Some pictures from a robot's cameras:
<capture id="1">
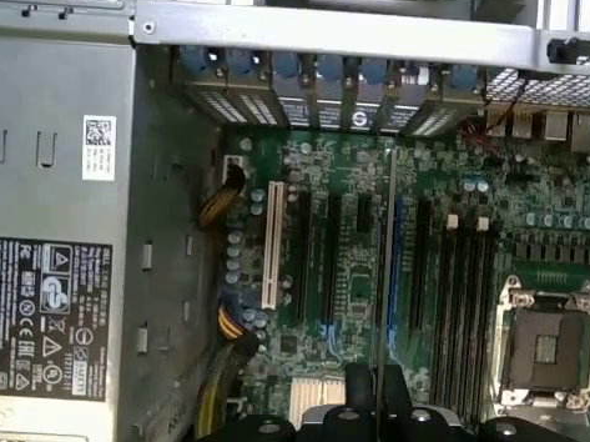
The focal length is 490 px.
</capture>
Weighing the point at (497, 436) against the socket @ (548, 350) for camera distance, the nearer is the point at (497, 436).
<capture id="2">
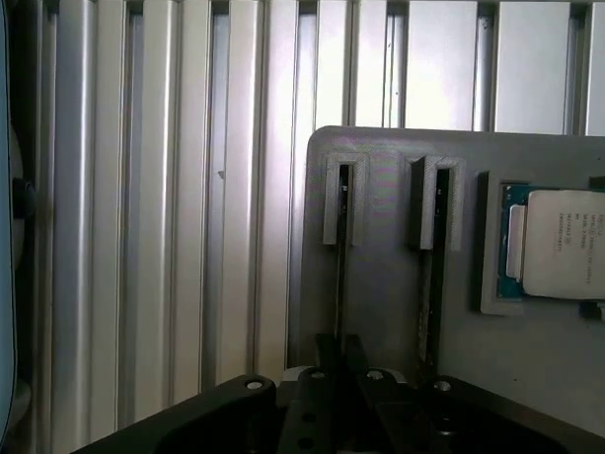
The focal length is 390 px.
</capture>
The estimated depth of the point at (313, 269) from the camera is 6.7 inches.
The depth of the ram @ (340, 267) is 6.4 inches.
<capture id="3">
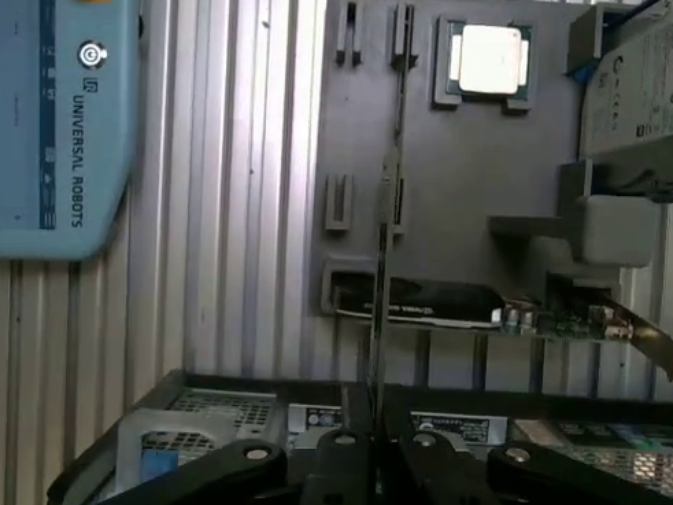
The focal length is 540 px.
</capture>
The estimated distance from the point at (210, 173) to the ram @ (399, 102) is 5.3 inches.
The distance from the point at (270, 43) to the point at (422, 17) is 4.0 inches.
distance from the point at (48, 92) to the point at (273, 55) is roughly 5.6 inches
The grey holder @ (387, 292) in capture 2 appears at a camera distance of 6.6 inches.
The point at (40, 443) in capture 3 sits 14.6 inches from the camera.
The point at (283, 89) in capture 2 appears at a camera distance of 7.0 inches.
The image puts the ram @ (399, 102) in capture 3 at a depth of 13.8 inches.
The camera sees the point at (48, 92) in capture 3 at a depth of 12.7 inches.
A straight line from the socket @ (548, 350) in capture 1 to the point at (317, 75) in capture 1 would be 10.0 inches long.
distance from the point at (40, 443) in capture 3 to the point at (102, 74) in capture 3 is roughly 9.9 inches
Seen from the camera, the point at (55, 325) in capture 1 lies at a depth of 8.0 inches.
